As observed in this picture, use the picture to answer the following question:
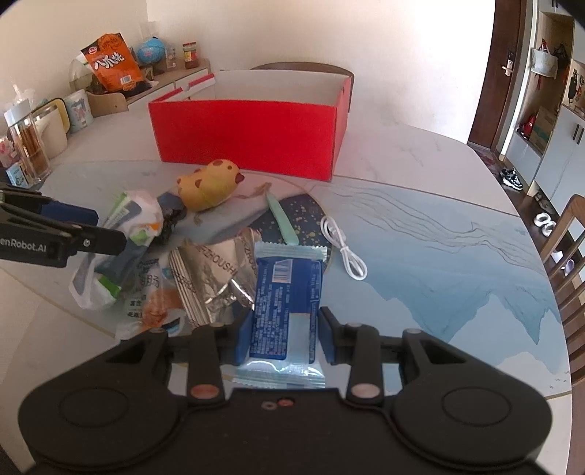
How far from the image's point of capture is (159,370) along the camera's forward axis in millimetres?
70

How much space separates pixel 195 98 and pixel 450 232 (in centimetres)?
48.0

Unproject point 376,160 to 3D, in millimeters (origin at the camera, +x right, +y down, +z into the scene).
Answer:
(145, -144, 408)

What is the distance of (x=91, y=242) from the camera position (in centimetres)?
14.6

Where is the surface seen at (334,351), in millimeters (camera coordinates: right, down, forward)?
(18, 39, 98)

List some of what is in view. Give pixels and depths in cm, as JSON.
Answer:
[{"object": "bag", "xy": [135, 219], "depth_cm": 18.5}, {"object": "blue wrapped packet", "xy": [285, 292], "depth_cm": 15.1}]

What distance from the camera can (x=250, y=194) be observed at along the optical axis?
0.339 m

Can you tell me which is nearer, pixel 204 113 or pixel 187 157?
pixel 204 113

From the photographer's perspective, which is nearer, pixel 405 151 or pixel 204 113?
pixel 204 113

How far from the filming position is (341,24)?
83.0 centimetres

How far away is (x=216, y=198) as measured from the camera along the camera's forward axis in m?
0.298

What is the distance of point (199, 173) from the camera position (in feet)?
0.954

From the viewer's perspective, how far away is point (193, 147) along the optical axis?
0.370 metres

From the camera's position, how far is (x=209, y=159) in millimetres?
383

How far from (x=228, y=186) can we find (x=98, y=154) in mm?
410

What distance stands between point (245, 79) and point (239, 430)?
1.853 ft

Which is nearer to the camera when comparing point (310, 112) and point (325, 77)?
point (310, 112)

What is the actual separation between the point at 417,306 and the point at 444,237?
11.5 cm
